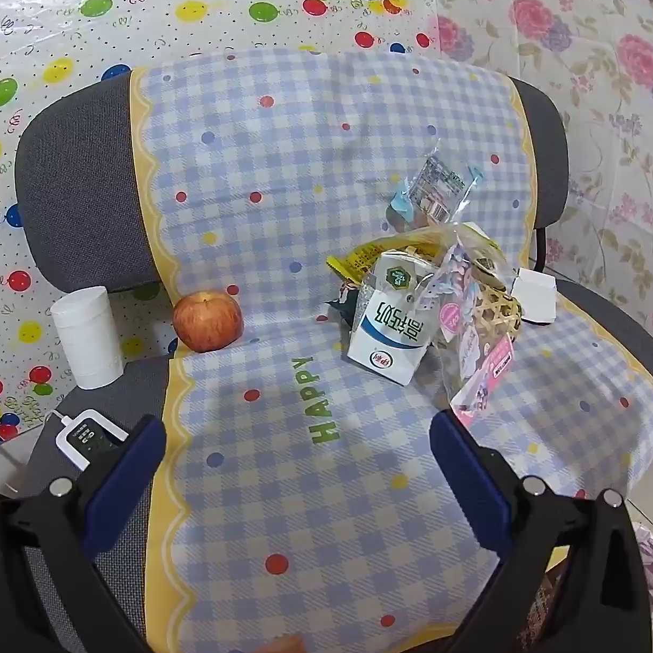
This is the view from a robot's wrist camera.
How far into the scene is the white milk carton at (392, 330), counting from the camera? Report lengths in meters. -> Roughly 0.287 meters.
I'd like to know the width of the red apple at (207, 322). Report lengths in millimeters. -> 81 millimeters or so.
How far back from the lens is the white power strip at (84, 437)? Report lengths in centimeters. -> Somewhere near 25.6 centimeters.
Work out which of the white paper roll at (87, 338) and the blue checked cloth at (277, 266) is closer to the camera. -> Going with the white paper roll.
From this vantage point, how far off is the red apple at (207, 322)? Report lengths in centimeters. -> Roughly 36.0 centimeters from the viewpoint.
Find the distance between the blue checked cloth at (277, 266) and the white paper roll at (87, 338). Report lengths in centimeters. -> It comes to 24.2 centimeters.
